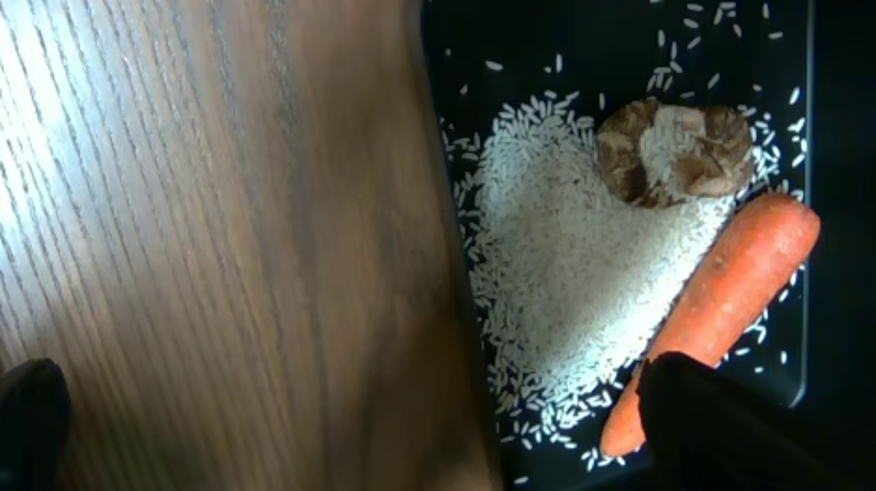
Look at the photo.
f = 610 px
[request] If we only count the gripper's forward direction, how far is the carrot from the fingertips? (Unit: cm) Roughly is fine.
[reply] Approx. 13cm.
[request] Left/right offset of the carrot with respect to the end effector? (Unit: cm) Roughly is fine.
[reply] Around 16cm to the right.
